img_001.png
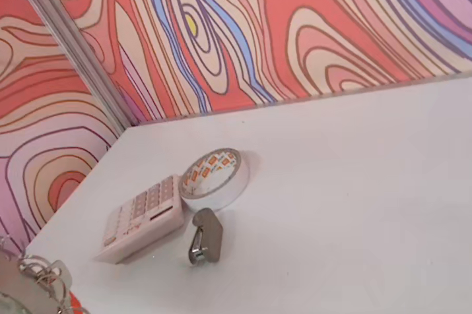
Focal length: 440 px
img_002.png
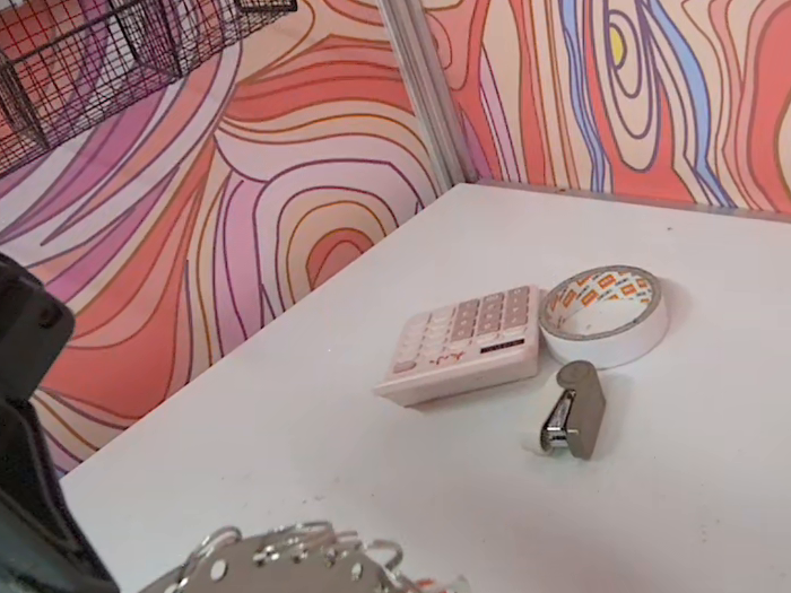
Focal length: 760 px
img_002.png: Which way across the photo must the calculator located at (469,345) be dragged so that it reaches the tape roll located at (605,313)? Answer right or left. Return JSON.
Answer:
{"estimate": "right"}
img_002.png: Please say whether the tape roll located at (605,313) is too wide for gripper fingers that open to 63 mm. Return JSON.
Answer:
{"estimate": true}
